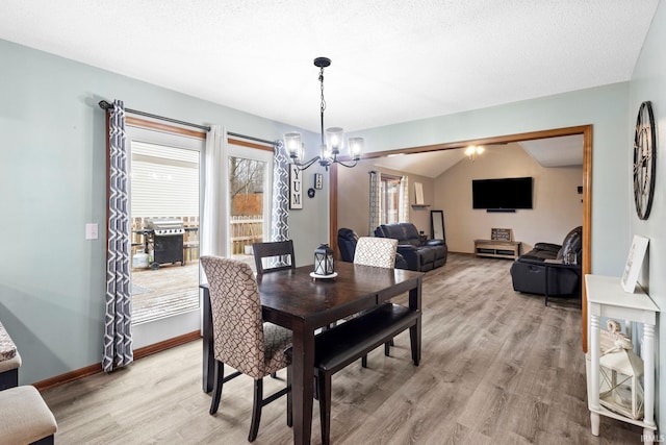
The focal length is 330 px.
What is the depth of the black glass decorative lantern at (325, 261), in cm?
264.3
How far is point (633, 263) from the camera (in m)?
2.104
